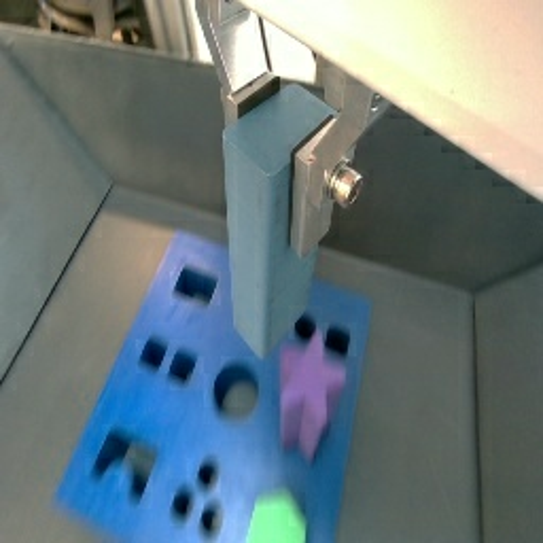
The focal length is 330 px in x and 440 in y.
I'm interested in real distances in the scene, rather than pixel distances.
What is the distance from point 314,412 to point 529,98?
0.169m

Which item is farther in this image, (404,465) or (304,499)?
(404,465)

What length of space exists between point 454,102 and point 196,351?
0.297 metres

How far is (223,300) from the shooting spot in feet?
1.153

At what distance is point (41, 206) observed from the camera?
1.396 feet

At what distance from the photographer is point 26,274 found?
0.404m

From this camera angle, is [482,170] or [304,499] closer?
[304,499]

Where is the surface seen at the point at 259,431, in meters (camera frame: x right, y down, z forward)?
(-0.005, 0.108, 0.296)

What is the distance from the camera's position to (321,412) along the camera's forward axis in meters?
0.202

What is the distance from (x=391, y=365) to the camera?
365 mm

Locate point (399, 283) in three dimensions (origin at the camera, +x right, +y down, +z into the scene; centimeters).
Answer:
(16.6, 1.1, 40.7)

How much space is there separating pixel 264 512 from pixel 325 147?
193 millimetres

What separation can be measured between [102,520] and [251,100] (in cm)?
28.1

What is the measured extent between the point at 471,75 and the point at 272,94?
0.278ft

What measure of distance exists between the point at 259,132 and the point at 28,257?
1.341 ft

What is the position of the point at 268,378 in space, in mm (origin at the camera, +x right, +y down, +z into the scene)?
(3, 77, 315)

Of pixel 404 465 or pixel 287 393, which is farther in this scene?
pixel 404 465

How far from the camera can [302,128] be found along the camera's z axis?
0.409ft

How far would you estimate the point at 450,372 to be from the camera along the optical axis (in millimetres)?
359

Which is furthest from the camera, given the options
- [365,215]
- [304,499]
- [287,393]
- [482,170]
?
[365,215]

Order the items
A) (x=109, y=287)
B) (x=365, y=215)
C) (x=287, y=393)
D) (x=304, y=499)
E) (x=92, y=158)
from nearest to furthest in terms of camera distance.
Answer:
(x=287, y=393), (x=304, y=499), (x=365, y=215), (x=109, y=287), (x=92, y=158)

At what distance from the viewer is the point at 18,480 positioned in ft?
1.091

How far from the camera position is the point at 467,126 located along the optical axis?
0.067 m
